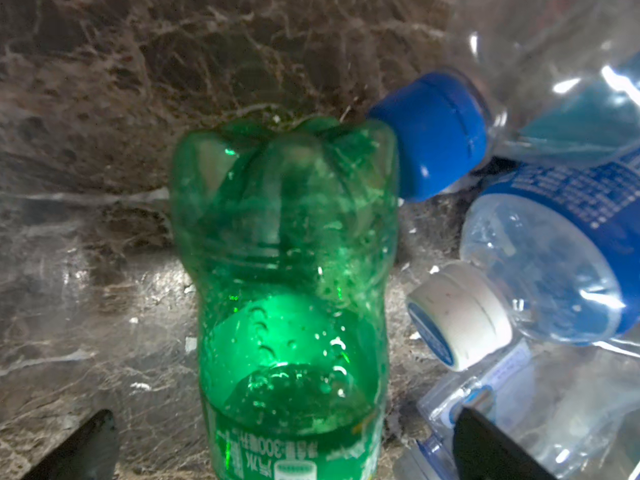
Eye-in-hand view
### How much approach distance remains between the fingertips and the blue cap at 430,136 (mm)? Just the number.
27

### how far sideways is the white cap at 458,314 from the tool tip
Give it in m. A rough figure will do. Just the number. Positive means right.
+0.06

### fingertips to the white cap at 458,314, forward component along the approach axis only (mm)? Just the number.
27

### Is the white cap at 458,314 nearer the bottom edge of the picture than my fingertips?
no

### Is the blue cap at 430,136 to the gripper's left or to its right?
right

